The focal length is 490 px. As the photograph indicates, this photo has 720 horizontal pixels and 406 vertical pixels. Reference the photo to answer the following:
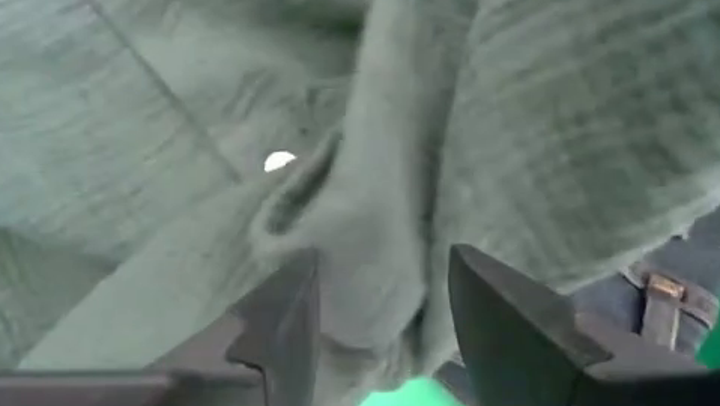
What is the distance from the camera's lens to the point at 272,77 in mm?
186

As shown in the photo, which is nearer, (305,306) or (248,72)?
(305,306)

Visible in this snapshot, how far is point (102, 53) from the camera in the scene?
6.91 inches

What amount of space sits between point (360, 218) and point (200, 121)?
8.5cm

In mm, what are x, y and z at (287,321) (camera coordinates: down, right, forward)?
(17, -10, 70)

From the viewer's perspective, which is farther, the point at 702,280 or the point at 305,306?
the point at 702,280

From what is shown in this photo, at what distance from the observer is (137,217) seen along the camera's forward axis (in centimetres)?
17.1

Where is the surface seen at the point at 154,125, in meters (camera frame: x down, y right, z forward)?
(-0.029, -0.076, 0.176)

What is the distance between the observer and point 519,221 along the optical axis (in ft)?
0.433

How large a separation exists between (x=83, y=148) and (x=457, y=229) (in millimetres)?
134

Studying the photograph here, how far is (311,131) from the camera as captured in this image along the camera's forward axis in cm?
18.2

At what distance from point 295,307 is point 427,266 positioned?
0.075 meters

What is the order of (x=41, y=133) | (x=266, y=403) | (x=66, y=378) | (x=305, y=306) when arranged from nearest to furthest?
(x=66, y=378) < (x=266, y=403) < (x=305, y=306) < (x=41, y=133)

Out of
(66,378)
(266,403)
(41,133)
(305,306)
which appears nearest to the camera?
(66,378)

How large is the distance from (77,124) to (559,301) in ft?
0.554

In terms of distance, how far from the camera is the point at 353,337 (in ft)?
0.441

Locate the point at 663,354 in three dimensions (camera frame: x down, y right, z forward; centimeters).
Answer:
(1.9, 3.8, 6.3)

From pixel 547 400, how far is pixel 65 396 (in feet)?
0.189

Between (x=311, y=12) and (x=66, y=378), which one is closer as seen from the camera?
(x=66, y=378)

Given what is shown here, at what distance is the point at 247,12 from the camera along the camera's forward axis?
18.7 centimetres

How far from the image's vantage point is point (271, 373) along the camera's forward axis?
60 millimetres

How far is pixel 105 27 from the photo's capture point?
0.576 feet

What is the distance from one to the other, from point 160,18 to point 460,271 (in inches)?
6.02
